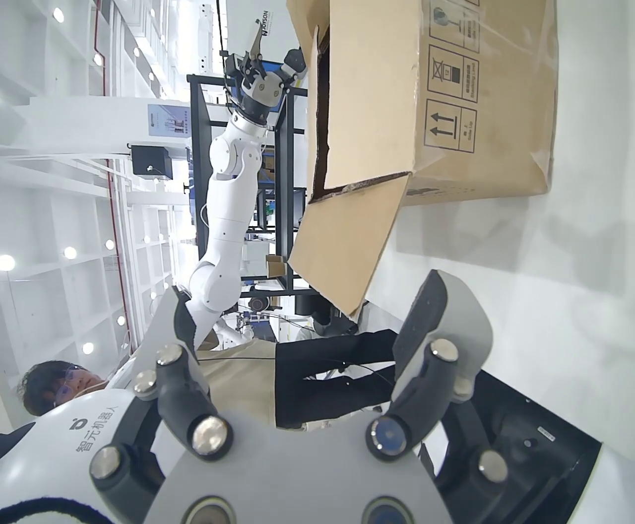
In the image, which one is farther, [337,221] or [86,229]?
[86,229]

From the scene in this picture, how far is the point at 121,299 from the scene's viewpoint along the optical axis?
477.7cm

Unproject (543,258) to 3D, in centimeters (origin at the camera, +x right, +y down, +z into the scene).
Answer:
(23.4, -0.1, 22.3)

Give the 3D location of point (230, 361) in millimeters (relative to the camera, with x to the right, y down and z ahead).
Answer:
(-312, 406, 946)

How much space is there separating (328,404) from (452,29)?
3.585 ft

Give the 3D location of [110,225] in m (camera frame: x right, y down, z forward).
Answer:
(-3.842, -0.667, 4.502)

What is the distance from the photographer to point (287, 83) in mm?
477

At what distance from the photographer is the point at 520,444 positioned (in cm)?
49.8

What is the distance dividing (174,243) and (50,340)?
8.837ft

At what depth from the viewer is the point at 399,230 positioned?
17.72 inches

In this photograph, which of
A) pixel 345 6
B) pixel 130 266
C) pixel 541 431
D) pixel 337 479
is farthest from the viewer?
pixel 130 266

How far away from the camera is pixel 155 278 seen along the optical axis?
531.7cm

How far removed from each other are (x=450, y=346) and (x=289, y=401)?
100.2 centimetres

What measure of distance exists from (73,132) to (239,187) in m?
3.964

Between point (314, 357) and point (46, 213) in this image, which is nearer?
point (314, 357)

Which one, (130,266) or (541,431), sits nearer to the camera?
(541,431)

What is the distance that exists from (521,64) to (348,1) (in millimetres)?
185

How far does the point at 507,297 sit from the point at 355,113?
0.263 meters

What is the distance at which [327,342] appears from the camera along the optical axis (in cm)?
114.5

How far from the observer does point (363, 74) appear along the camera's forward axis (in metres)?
0.220

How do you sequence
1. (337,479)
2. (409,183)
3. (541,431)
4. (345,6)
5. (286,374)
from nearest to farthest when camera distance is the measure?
(337,479), (409,183), (345,6), (541,431), (286,374)

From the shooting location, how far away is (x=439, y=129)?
0.591 feet

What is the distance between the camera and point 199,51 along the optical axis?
412.1 cm
